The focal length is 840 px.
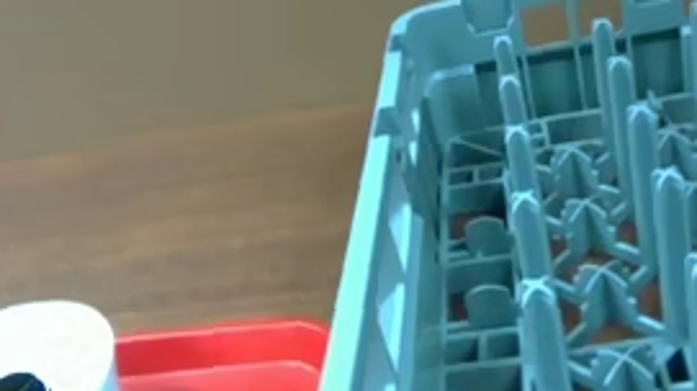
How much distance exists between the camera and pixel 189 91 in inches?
26.08

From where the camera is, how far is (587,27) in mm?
480

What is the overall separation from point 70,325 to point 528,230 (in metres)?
0.22

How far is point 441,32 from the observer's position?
0.48 metres

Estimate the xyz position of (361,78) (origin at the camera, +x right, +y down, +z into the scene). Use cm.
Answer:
(1.2, -8.9, 63.2)

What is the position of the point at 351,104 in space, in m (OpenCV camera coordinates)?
(0.004, -0.070, 0.635)

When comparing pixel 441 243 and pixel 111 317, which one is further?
pixel 111 317

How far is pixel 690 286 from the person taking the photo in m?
0.25

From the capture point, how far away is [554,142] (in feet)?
1.62

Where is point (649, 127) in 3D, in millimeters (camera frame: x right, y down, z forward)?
(125, -28, 331)

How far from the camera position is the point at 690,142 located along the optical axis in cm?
44.6

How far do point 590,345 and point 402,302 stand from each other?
0.297ft

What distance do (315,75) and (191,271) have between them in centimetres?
20.3

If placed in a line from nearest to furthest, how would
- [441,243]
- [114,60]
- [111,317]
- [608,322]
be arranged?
[608,322] → [441,243] → [111,317] → [114,60]

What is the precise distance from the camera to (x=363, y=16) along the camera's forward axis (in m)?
0.61

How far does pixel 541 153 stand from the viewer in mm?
473

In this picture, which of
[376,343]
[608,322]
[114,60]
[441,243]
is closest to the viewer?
[376,343]

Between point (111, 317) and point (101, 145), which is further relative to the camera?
point (101, 145)

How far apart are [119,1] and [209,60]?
77mm

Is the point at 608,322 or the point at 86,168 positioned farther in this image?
the point at 86,168

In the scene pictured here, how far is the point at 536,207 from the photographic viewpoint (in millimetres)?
298

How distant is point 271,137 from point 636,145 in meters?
0.34

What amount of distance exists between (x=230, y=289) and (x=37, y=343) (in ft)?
0.35
